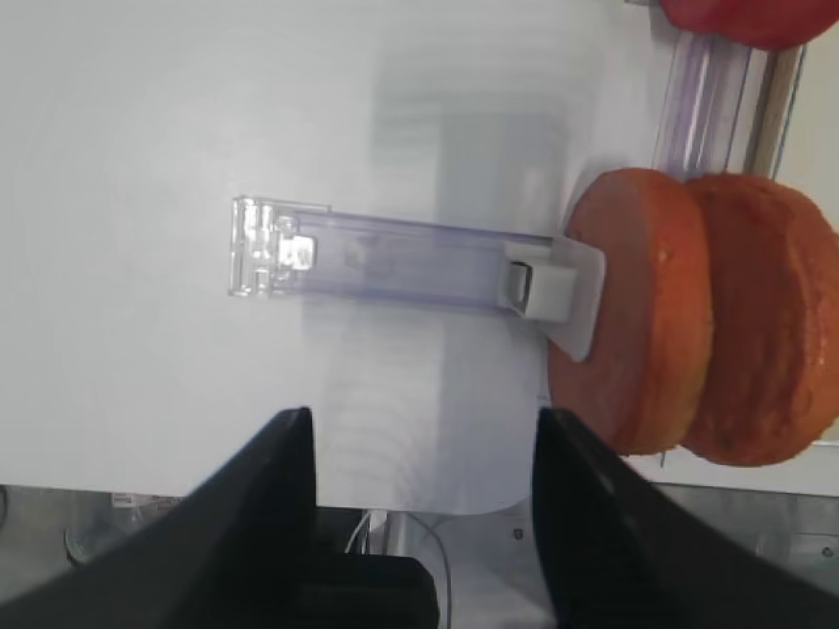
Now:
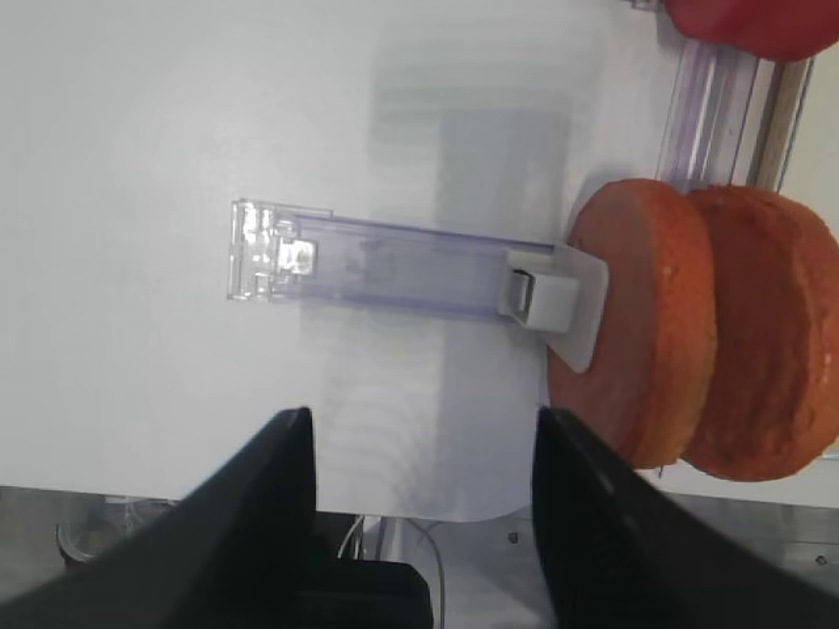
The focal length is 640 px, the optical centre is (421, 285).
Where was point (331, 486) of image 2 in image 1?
[331, 485]
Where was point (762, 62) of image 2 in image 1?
[754, 52]
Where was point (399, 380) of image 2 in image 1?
[400, 374]
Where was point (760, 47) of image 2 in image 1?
[753, 36]
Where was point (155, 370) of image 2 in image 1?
[158, 367]
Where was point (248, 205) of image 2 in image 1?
[248, 201]
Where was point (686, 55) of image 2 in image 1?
[680, 47]
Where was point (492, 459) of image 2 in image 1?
[494, 451]
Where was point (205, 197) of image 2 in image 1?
[205, 195]
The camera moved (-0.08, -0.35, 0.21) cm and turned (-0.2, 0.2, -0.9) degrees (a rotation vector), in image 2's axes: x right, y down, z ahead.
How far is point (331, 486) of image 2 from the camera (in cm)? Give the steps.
Match in image 1: (331, 485)
Lens distortion: small
Without the rotation = (331, 485) rotated by (0.2, -0.2, 0.9) degrees = (326, 481)
Parallax in x = 326 − 331 = -5 px, too small to triangulate
Estimated depth ≈ 27.8 cm
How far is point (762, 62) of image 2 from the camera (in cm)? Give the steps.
Match in image 1: (754, 52)
Lens distortion: small
Without the rotation = (754, 52) rotated by (0.2, -0.2, 0.9) degrees = (755, 55)
Parallax in x = 755 − 762 = -7 px, too small to triangulate
Estimated depth ≈ 25.3 cm
